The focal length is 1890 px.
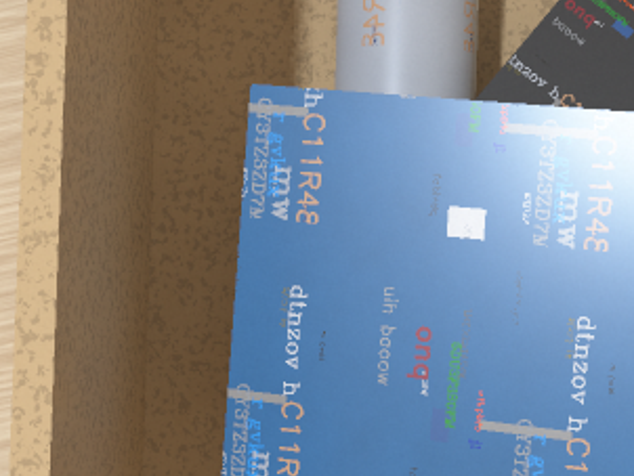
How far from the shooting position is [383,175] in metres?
0.73

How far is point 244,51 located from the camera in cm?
84.1

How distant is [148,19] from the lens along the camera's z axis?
812mm

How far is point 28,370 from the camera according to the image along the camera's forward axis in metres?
0.62

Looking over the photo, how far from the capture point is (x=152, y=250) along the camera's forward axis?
83.8 cm

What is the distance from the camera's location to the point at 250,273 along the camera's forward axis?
746 mm

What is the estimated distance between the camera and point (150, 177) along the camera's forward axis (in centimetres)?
83.1

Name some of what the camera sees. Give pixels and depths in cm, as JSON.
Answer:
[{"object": "book", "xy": [542, 315], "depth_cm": 71.1}]
